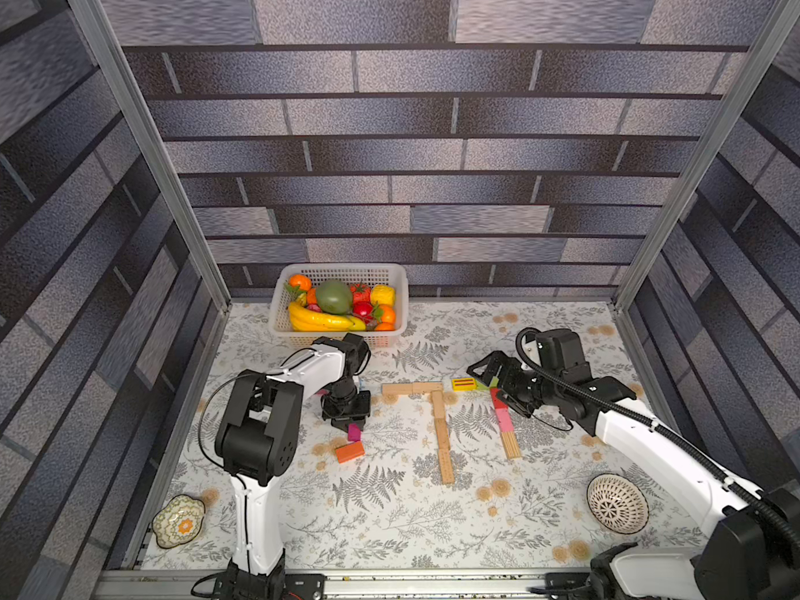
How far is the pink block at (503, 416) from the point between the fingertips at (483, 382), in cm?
19.6
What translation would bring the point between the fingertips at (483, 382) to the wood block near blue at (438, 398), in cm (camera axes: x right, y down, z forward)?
-7.4, 5.9, 18.4
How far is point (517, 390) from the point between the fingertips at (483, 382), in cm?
11.1
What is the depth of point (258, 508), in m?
0.587
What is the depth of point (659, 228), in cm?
105.0
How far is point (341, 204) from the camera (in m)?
1.045
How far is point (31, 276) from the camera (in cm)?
61.8
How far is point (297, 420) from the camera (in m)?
0.575
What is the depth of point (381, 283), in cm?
121.0
